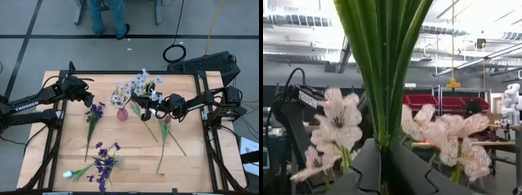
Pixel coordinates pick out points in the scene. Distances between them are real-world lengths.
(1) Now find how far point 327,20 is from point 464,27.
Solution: 2.49 metres
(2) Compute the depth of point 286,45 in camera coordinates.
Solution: 4.12 metres
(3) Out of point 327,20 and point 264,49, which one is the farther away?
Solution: point 264,49
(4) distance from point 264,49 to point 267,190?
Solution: 2.97 metres
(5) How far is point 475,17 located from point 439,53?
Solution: 0.91 metres
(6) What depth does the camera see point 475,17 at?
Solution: 4.39 metres
